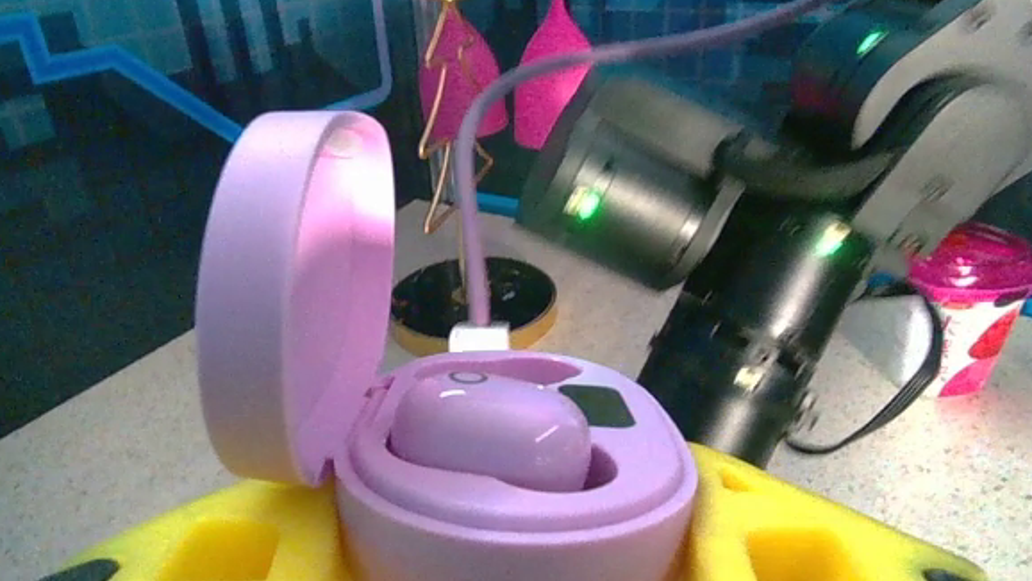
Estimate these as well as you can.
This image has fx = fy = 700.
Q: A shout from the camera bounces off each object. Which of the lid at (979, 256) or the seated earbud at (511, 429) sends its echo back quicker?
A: The seated earbud
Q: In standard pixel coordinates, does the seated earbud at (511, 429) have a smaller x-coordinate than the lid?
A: Yes
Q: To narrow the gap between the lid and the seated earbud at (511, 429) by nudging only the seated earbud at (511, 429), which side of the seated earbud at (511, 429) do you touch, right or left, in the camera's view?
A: Left
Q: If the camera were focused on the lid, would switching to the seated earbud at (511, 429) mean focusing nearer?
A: Yes
